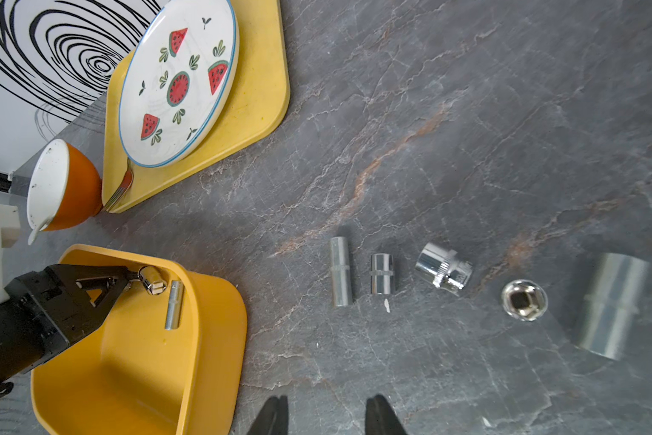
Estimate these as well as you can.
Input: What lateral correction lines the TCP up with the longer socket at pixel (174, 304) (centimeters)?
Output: left by 15.4 cm
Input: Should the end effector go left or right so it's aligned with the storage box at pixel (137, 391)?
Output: left
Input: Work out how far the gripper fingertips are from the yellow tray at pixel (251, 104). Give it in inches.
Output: ~10.9 in
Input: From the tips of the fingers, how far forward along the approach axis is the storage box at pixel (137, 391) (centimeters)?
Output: ~14.6 cm
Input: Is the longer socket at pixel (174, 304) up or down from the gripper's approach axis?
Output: down
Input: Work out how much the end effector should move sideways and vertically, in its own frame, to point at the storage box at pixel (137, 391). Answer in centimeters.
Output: left by 20.4 cm / down by 17.9 cm
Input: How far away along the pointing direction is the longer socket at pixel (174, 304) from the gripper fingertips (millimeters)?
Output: ~170 mm
